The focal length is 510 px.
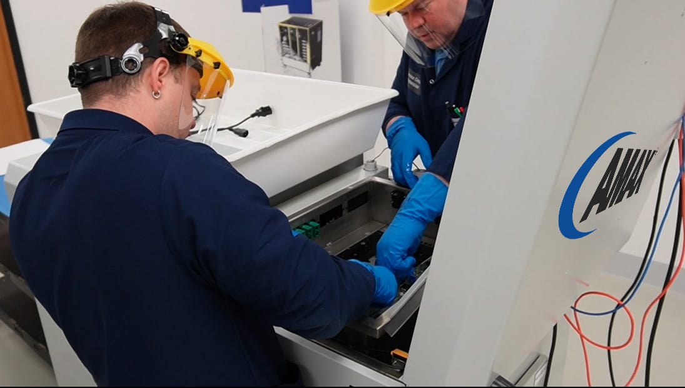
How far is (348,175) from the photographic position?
5.04ft

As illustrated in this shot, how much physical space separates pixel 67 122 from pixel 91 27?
7.6 inches

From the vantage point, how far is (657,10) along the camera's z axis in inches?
26.0

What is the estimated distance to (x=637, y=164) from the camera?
0.87 meters

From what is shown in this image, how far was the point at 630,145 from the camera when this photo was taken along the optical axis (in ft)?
2.59

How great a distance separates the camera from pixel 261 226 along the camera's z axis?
2.31 ft

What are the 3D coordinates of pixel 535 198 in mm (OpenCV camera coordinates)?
(223, 6, 584)

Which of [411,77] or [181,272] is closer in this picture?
[181,272]

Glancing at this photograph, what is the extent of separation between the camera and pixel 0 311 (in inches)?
70.3

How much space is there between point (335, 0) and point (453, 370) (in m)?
2.39

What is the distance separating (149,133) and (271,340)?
0.41m

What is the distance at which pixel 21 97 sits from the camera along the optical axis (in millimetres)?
2943

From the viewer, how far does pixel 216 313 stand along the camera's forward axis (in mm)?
627

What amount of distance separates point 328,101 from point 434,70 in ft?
1.13

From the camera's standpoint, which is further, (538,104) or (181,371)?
(538,104)

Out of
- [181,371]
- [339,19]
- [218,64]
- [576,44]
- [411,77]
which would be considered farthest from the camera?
[339,19]

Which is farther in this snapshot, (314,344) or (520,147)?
(314,344)

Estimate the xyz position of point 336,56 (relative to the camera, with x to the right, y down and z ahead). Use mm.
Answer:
(-34, -742, 2730)

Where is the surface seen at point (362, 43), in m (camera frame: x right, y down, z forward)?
(0.11, -0.83, 2.80)

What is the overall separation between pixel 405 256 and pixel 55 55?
268 centimetres

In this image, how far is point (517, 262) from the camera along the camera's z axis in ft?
1.97

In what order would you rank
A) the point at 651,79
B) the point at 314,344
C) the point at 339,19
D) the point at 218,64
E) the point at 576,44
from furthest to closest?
the point at 339,19, the point at 218,64, the point at 314,344, the point at 651,79, the point at 576,44

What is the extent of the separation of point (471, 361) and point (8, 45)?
317 centimetres
